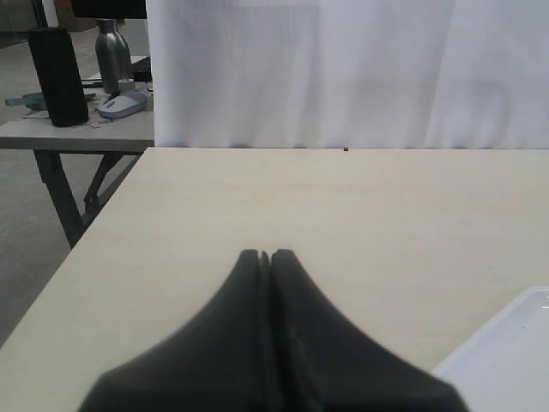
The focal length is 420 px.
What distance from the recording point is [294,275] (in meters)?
0.099

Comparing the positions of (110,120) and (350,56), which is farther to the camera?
(110,120)

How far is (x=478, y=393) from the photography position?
0.332 metres

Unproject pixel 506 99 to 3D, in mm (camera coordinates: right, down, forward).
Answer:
(378, -142, 690)

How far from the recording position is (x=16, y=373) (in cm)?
35.5

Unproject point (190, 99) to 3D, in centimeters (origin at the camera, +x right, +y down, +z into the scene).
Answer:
(-13.9, -15.0, 72.3)

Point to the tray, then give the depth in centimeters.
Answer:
(506, 361), 35.6 centimeters

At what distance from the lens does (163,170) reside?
2.245ft

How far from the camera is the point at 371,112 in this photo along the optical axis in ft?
2.342

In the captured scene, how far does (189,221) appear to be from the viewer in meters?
0.551

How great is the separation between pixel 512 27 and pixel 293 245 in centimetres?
47.3

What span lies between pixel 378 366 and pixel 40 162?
1.100 metres

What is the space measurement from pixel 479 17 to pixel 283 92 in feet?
1.021

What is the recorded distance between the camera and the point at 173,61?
0.694 metres

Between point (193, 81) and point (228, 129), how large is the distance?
99mm

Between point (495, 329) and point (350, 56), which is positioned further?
point (350, 56)

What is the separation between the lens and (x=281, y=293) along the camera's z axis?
9.1cm

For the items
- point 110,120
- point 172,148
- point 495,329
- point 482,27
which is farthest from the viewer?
point 110,120
